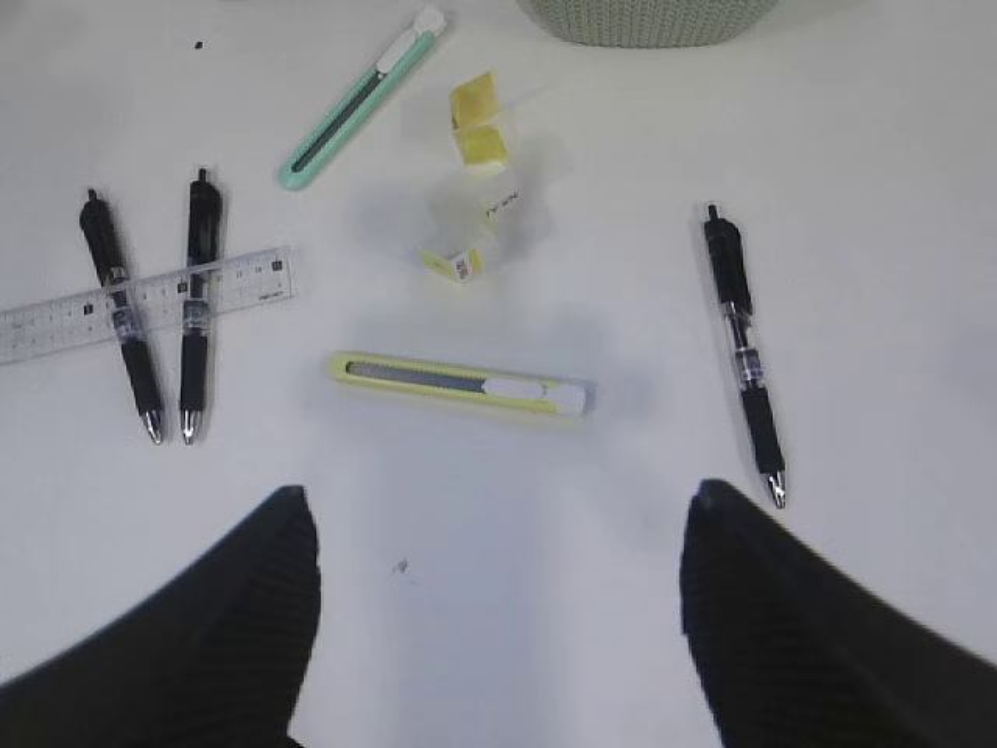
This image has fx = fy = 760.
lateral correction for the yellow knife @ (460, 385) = left
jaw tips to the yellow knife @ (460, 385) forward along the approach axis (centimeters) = 22.8
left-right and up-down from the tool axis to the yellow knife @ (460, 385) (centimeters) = 1.2 left / 9.7 down
